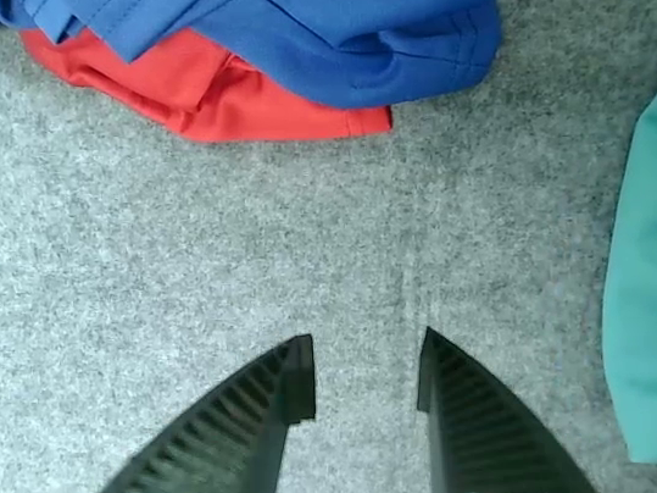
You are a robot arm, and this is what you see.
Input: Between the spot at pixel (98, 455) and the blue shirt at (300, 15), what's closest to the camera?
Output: blue shirt at (300, 15)
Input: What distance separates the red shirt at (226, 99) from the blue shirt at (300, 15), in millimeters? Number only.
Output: 58
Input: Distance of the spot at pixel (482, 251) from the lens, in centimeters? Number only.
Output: 23.3
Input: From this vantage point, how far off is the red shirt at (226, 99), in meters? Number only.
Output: 0.224
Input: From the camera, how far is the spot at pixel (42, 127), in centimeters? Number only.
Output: 24.9
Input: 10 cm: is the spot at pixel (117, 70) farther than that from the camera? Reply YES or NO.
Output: YES
